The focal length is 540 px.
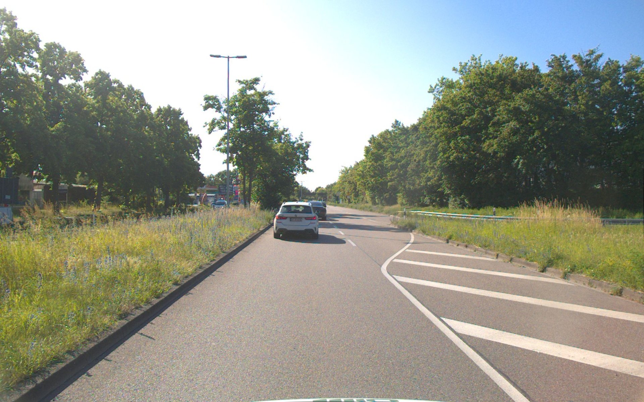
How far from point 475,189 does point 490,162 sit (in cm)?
359

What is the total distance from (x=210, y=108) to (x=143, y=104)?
32.6m

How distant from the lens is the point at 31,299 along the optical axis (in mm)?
6192

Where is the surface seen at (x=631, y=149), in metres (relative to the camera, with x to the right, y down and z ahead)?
(20.95, -3.18, 37.34)

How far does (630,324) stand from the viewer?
6.96 meters

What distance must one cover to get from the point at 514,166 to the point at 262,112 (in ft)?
69.2

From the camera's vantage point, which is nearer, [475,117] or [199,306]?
[199,306]

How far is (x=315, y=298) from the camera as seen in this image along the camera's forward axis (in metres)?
8.63

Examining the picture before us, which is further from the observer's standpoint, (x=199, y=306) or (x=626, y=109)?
(x=626, y=109)

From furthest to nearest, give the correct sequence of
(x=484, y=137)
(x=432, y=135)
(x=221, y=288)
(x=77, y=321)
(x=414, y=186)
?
1. (x=414, y=186)
2. (x=432, y=135)
3. (x=484, y=137)
4. (x=221, y=288)
5. (x=77, y=321)

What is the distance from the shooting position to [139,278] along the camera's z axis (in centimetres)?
848

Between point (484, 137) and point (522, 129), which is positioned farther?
point (484, 137)

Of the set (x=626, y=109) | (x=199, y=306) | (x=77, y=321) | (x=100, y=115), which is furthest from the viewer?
(x=100, y=115)

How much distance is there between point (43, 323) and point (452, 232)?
704 inches

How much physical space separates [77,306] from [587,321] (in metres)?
6.32

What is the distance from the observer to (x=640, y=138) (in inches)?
1457

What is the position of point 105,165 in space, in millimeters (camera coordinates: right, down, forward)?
(-21692, -3020, 52982)

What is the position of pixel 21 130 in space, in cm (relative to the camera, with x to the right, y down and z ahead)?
(-2167, -458, 3843)

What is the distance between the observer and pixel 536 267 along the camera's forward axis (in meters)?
13.0

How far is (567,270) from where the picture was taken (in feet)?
37.5

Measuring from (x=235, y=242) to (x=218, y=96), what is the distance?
96.9 feet

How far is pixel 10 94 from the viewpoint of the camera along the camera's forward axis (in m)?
39.6

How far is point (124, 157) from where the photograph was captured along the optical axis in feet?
190
